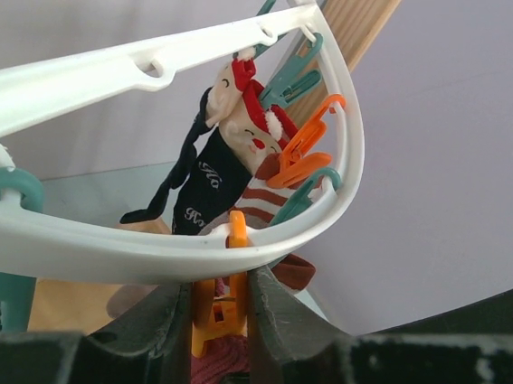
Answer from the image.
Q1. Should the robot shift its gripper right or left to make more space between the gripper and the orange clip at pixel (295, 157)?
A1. left

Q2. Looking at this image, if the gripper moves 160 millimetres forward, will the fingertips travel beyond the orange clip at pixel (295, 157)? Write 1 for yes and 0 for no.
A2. 1

